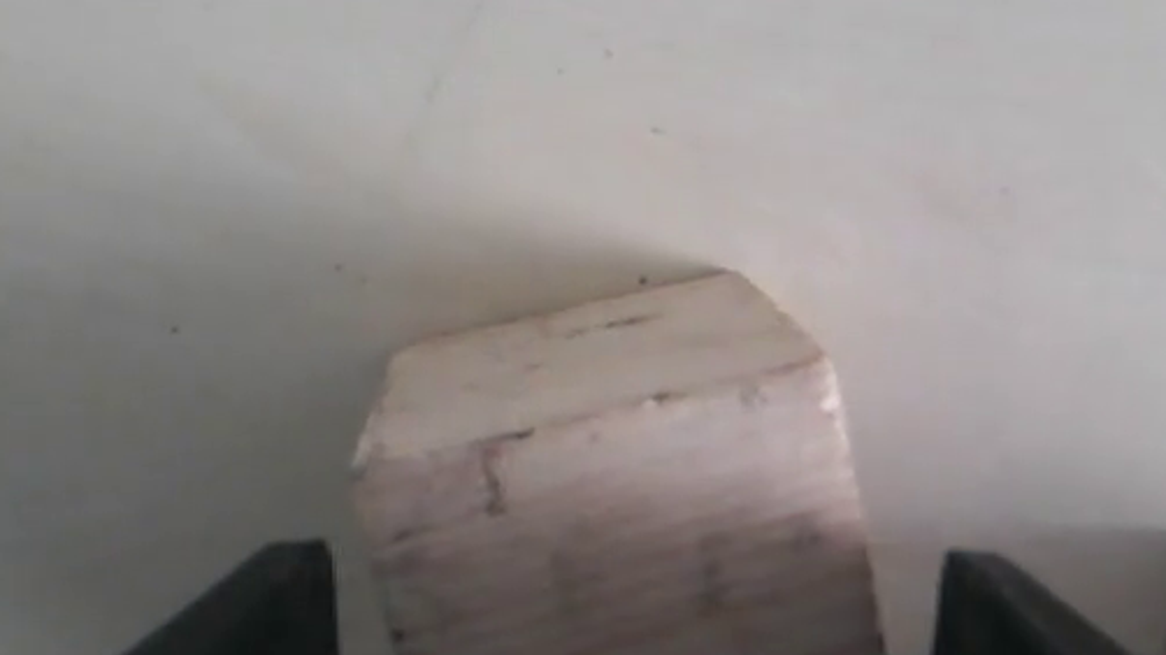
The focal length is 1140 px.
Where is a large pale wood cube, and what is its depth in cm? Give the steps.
Location: (607, 493)
Edge pixels: (390, 629), (861, 511)
Size in pixels = √((861 - 390)² + (629 - 511)²) = 486 px
True size ≈ 5.0 cm
Distance = focal length · true size / size in pixels = 1140 · 5.0 / 486 = 11.7 cm
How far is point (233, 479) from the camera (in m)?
0.161
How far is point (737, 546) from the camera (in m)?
0.120
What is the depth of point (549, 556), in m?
0.117
